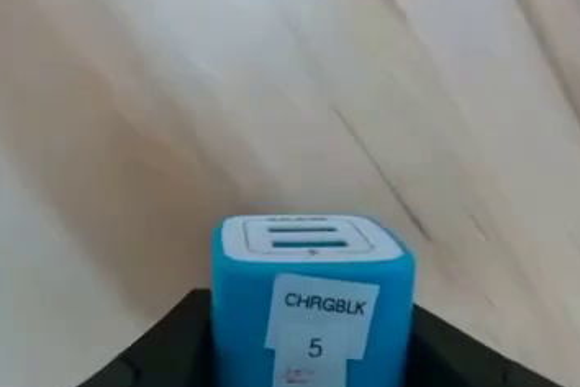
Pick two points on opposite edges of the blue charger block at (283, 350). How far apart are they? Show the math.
True span ~ 2.9 cm
Opposite edges: (215, 350), (405, 350)
Span in pixels = 405 - 215 = 190 px
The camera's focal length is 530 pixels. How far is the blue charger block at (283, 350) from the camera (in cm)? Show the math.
Depth = focal length * true span / span in pixels = 530 * 2.9 / 190 = 8.1 cm
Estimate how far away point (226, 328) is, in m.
0.080
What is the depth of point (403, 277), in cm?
7.9
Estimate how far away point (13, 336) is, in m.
0.126
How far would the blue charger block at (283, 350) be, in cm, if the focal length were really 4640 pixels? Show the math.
Depth = focal length * true span / span in pixels = 4640 * 2.9 / 190 = 70.8 cm
